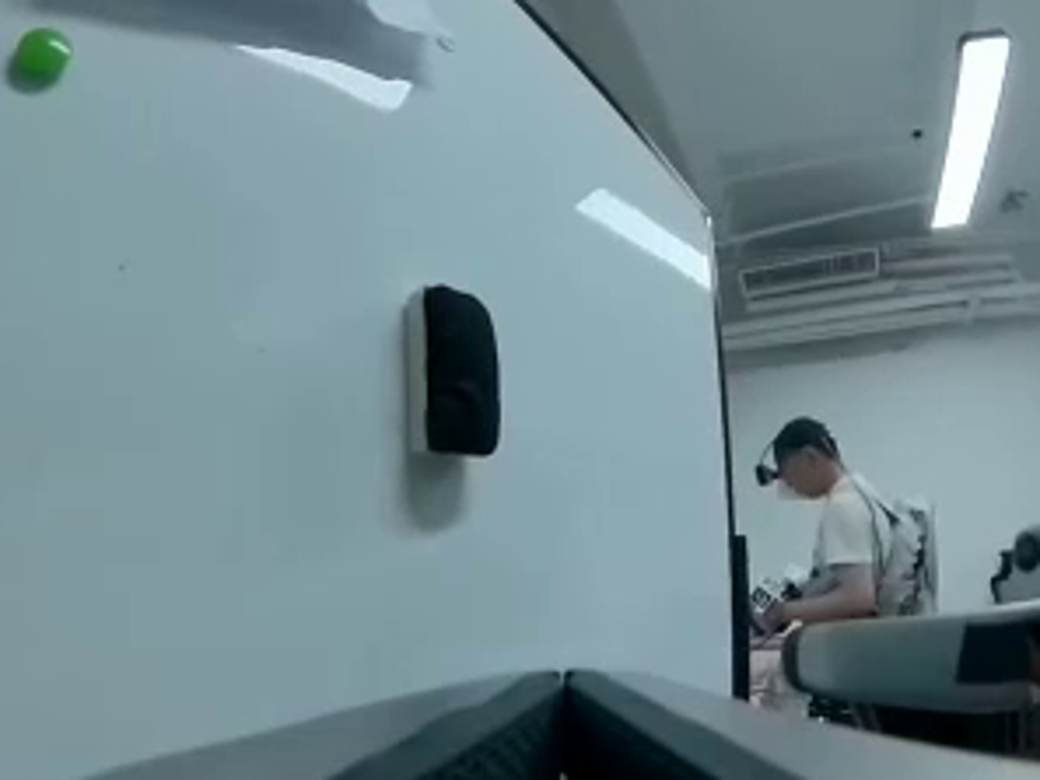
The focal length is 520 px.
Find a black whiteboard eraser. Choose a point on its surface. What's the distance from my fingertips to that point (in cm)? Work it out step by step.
Where the fingertips would meet: pixel (590, 665), depth ~ 11.0 cm
Black whiteboard eraser: pixel (449, 327), depth ~ 31.8 cm
Forward = object depth - fingertip depth = 31.8 - 11.0 = 20.8 cm
Right of the fingertips ~ -7.2 cm
Down from the fingertips ~ -11.3 cm
Total distance = sqrt(forward**2 + right**2 + down**2) = sqrt(20.8**2 + (-7.2)**2 + (-11.3)**2) = 24.7 cm
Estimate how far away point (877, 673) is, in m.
0.13
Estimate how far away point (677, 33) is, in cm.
237.1
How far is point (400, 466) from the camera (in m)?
0.31
